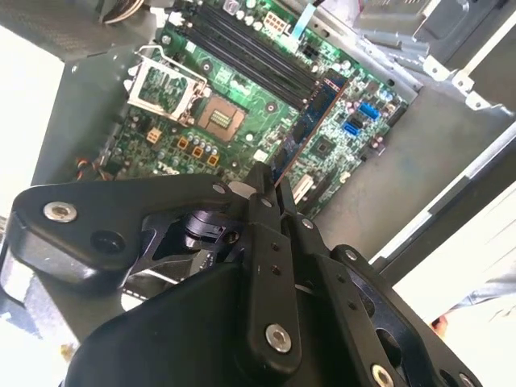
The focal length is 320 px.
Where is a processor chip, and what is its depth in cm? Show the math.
Position in the image: (221, 118)
Edges: (204, 108), (237, 128)
Size in the image = sqrt((237 - 204)**2 + (128 - 108)**2) = 39 px
Physical size ~ 4.0 cm
Distance from the camera = focal length * physical size / size in the image = 320 * 4.0 / 39 = 32.8 cm
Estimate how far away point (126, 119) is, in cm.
33.9
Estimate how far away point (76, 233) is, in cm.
6.7
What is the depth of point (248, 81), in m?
0.317
